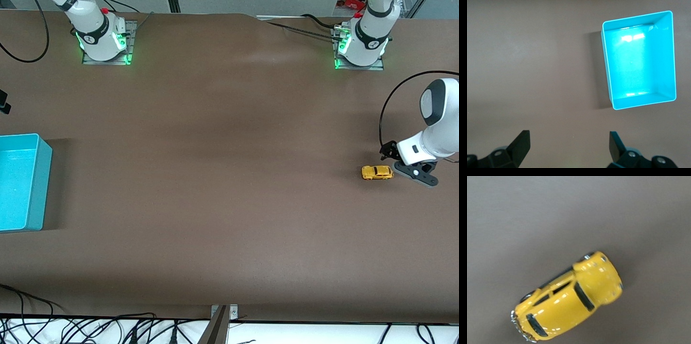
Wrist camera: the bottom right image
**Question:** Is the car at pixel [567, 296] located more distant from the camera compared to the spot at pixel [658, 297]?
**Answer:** no

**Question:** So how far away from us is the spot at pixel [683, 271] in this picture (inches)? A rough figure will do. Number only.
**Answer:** 10

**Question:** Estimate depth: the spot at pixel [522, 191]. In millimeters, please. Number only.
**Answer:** 234

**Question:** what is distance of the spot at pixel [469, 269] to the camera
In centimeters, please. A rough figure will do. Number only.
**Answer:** 24

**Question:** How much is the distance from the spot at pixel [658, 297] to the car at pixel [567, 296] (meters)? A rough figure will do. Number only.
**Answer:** 0.10

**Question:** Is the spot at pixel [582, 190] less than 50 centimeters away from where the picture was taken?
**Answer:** yes

